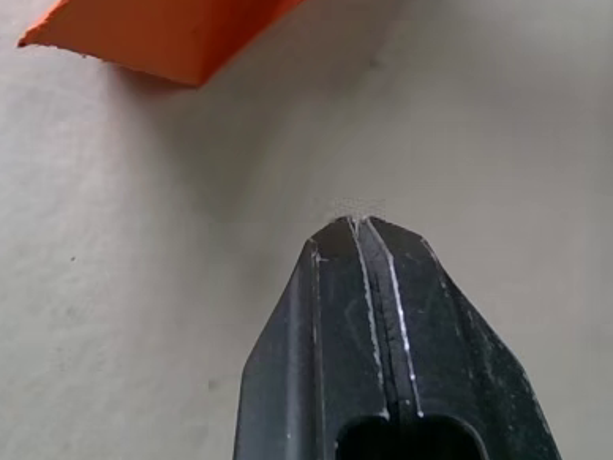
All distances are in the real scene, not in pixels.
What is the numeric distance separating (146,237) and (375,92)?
69 mm

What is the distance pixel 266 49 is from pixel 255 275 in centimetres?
6.1

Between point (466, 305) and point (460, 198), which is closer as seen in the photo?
point (466, 305)

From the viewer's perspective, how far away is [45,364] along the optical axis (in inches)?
4.52

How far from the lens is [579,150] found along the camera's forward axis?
0.166 meters

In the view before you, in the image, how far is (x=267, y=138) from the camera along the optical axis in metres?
0.146

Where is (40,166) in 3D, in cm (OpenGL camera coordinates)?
(-5.6, 1.3, -13.0)

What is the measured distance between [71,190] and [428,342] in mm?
91

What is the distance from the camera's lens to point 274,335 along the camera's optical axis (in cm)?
7.3

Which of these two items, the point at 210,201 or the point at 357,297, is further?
the point at 210,201

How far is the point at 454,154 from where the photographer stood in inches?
6.14

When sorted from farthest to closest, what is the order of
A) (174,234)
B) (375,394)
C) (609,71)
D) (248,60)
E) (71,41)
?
(609,71) > (248,60) > (174,234) > (71,41) > (375,394)

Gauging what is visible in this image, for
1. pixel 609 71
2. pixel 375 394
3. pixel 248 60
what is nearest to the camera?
pixel 375 394

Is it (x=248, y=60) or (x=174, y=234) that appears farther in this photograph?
(x=248, y=60)

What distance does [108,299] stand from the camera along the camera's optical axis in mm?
122

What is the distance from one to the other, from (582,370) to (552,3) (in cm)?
11.6

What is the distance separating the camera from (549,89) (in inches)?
6.83

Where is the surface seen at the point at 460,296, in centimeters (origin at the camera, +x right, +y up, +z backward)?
(1.8, -0.8, -7.4)

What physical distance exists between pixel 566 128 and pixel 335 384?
5.28 inches

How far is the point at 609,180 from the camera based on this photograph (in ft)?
0.539

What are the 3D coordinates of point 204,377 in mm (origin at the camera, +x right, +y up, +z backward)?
(-19, -28, -120)

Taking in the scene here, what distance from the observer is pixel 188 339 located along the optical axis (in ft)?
0.401

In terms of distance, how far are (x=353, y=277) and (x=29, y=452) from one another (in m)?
0.071
